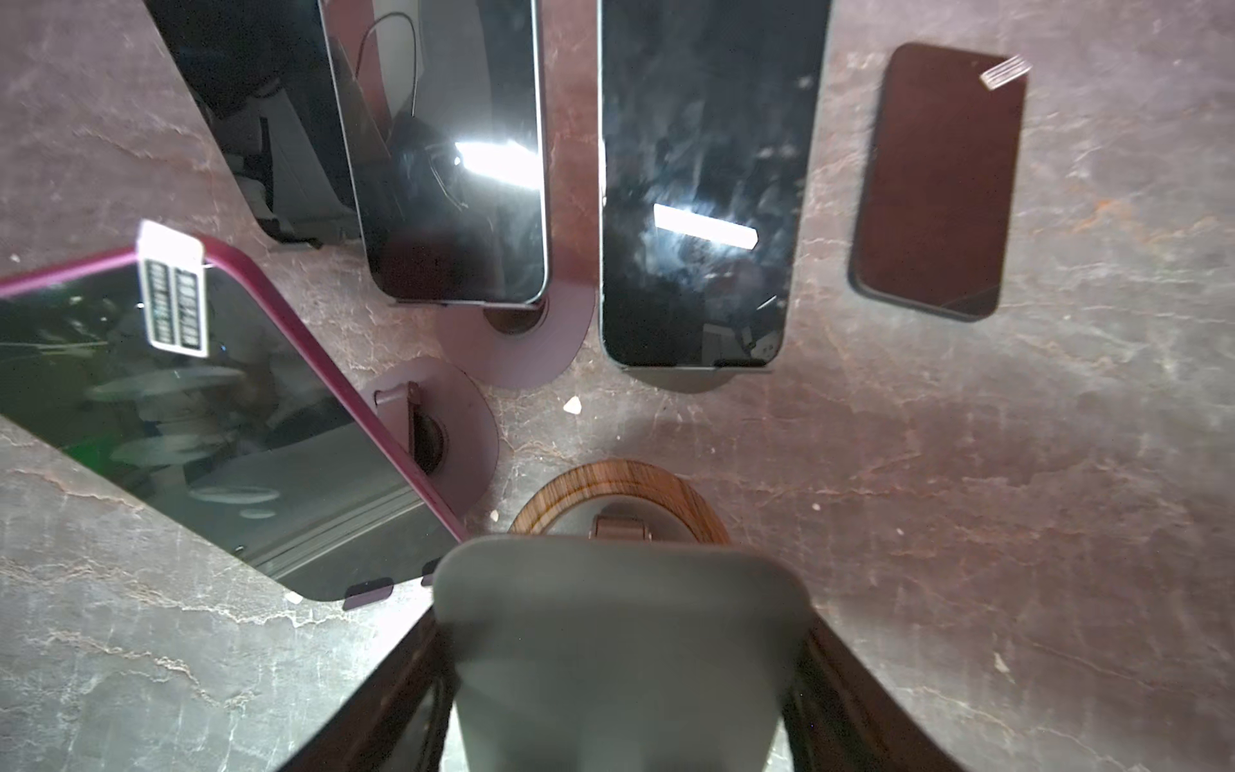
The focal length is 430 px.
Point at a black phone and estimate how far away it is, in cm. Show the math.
Position in the image: (941, 170)
Edges: (867, 170), (1013, 192)
Span in pixels = sqrt((1013 - 867)**2 + (192 - 170)**2) = 148 px
Physical span ~ 7.4 cm
Distance from the camera = focal length * physical span / span in pixels = 430 * 7.4 / 148 = 21.5 cm
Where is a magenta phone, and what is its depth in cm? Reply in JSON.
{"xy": [238, 435], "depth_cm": 12.1}
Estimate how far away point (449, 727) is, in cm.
6.1
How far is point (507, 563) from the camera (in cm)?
7.0
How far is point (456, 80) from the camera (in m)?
0.139
